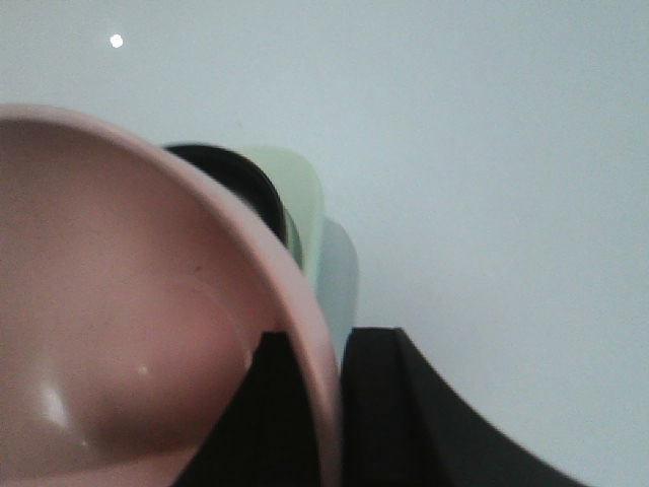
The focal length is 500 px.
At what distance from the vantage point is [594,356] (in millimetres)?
293

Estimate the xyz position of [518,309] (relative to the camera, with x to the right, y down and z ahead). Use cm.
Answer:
(12.3, 4.9, 31.4)

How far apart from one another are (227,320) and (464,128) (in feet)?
0.94

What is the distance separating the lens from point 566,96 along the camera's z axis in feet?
1.22

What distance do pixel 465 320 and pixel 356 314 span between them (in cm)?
7.0

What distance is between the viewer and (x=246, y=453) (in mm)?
74

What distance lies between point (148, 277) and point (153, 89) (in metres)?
0.36

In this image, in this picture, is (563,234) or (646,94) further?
(646,94)

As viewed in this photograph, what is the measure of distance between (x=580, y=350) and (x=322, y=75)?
0.948 ft

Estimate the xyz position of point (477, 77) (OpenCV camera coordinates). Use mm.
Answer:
(122, -122, 396)

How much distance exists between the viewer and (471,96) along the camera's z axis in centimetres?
38.9

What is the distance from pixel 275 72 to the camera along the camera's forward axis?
1.465 ft

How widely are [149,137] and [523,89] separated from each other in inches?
12.29

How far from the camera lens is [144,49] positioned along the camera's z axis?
50.1cm

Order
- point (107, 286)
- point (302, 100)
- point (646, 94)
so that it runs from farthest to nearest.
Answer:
point (302, 100) → point (646, 94) → point (107, 286)

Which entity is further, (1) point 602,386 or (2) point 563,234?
(2) point 563,234

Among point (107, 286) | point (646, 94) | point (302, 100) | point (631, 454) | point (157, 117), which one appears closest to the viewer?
point (107, 286)

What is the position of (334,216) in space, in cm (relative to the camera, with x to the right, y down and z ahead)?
(0.9, -1.1, 37.1)

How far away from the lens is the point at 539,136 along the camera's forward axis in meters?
0.36

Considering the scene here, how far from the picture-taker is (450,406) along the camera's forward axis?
0.08 meters

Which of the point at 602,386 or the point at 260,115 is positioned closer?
the point at 602,386

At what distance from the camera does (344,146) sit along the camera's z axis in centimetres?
39.5

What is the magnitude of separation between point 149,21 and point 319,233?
1.138 ft
